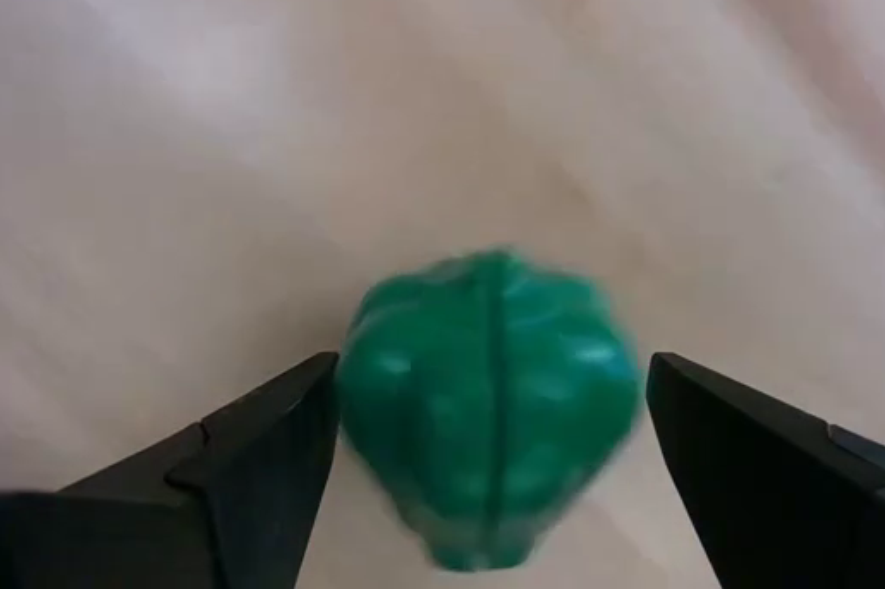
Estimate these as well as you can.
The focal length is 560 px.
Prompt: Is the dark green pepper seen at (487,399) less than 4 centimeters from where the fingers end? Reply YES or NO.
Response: YES

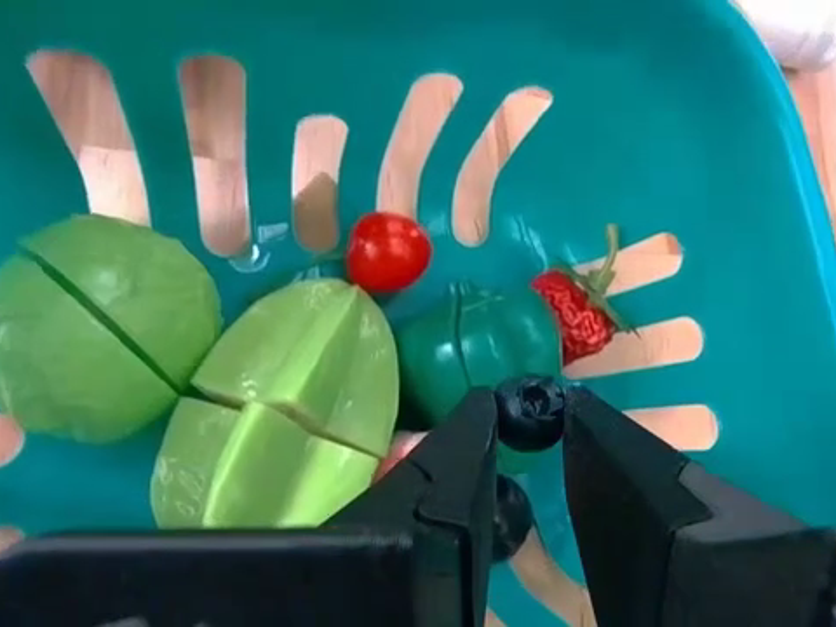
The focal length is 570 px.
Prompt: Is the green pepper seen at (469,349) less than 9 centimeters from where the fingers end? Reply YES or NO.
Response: YES

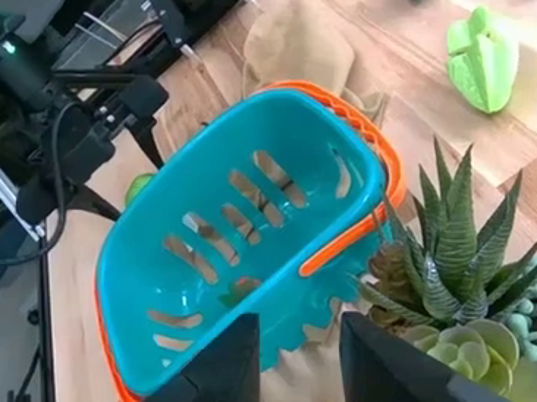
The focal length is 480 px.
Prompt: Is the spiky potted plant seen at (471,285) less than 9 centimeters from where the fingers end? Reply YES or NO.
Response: NO

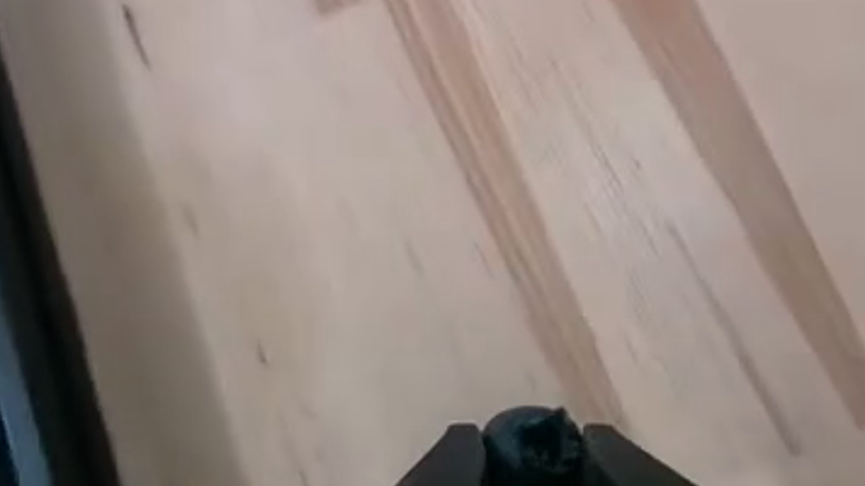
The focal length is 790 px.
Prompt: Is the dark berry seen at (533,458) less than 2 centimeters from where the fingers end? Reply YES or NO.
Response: YES

